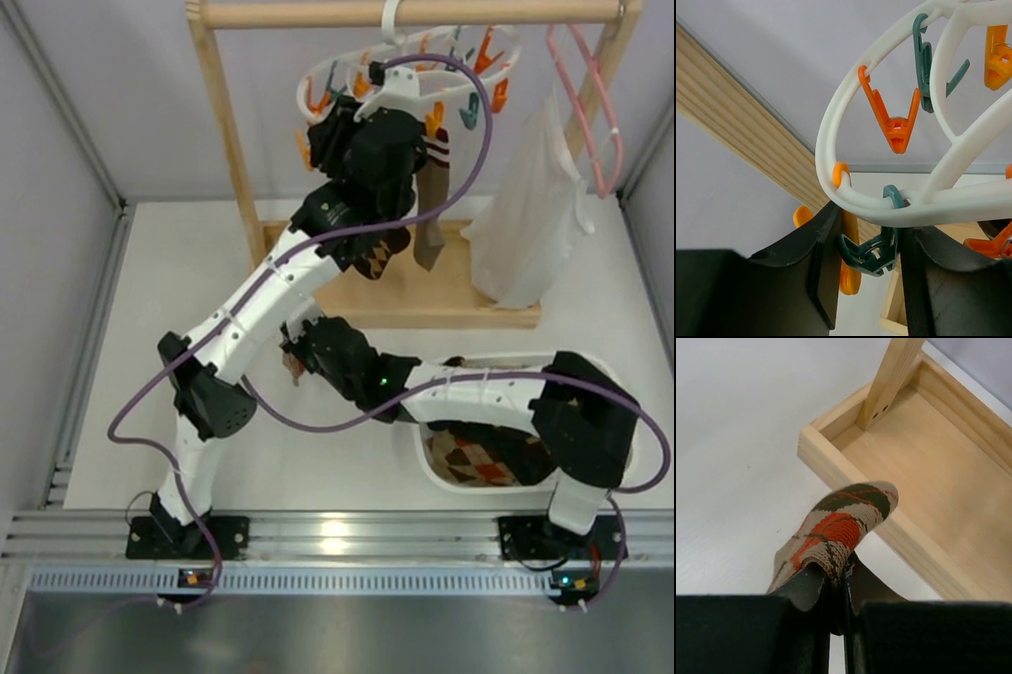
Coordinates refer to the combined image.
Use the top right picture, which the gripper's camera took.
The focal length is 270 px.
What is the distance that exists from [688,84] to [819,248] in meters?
0.179

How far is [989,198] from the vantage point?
9.0 centimetres

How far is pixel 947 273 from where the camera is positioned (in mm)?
50

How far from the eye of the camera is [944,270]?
5.2 centimetres

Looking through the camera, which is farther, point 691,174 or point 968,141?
point 691,174

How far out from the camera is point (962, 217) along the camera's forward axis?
0.096 metres

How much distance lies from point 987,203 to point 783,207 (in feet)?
2.366

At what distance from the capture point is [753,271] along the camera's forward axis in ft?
0.150

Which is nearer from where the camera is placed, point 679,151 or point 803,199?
point 803,199

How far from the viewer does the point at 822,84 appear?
22.58 inches

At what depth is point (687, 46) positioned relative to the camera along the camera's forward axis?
20.2 centimetres

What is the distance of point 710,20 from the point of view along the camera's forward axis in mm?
533

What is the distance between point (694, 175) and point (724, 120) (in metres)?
0.433

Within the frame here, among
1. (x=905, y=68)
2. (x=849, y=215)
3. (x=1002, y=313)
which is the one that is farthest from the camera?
(x=905, y=68)

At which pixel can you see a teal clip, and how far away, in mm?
(871, 253), 126 mm

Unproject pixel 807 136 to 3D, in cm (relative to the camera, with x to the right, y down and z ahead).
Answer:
(-10.2, -8.8, 78.3)

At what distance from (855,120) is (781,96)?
18.7cm

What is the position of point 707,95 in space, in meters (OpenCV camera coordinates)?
(-0.103, -0.055, 0.214)
